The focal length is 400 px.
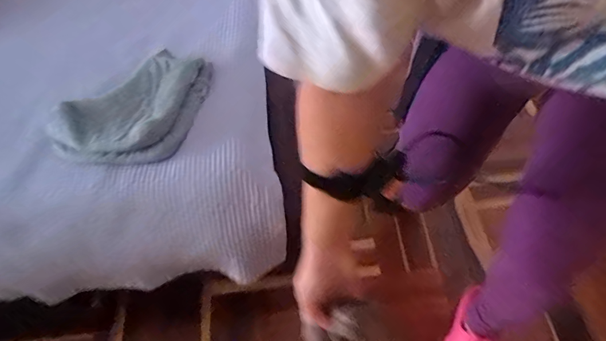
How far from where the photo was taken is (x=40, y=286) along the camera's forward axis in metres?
0.858

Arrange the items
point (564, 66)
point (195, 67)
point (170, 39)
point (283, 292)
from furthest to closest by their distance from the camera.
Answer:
point (170, 39) → point (283, 292) → point (195, 67) → point (564, 66)

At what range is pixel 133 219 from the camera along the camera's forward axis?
76.4 centimetres

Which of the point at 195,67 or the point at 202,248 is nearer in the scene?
the point at 202,248

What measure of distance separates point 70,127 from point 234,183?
13.73 inches

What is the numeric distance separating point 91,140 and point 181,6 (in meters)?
0.734

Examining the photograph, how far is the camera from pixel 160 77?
857mm

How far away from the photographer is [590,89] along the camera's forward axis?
0.345 m

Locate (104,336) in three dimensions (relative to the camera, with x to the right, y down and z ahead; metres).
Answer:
(-0.527, 0.441, 1.060)

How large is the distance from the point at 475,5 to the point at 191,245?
2.228ft

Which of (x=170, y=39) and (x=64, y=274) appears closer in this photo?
(x=64, y=274)

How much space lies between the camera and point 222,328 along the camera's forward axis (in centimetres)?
100.6

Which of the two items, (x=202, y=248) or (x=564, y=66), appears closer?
(x=564, y=66)

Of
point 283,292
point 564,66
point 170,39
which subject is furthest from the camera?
point 170,39

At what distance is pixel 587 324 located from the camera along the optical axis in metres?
1.028

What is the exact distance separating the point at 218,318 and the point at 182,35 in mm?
939

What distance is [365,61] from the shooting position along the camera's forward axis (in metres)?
0.312

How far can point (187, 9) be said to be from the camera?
4.438 ft

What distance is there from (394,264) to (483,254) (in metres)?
0.239

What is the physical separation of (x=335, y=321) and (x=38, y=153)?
2.392 feet

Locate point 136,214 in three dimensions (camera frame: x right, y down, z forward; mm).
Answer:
(-321, 86, 768)

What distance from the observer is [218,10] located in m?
1.406

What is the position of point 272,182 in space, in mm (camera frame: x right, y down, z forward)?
(-60, 23, 782)
